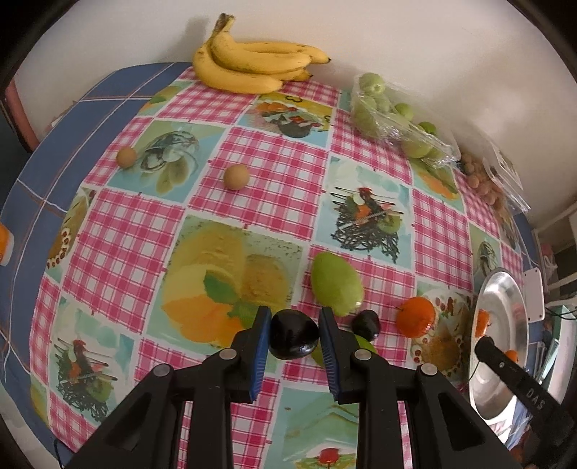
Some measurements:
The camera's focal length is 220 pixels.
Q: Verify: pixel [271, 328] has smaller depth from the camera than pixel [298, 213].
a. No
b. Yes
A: b. Yes
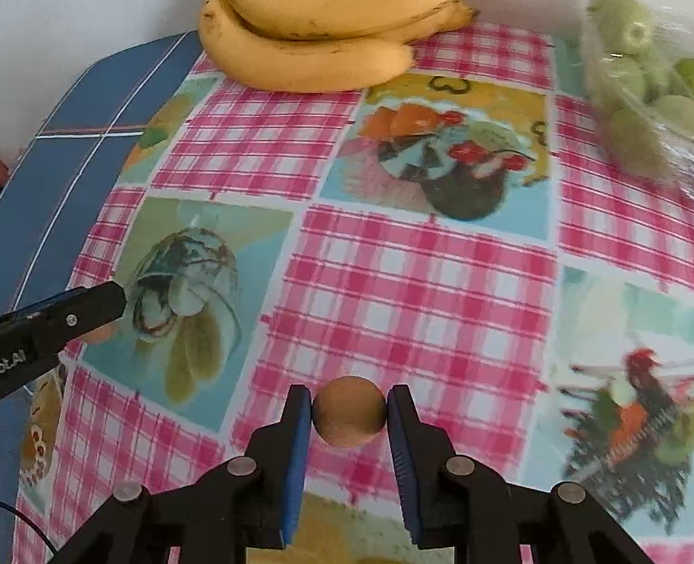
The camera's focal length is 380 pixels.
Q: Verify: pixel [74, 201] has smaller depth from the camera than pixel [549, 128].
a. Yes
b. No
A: b. No
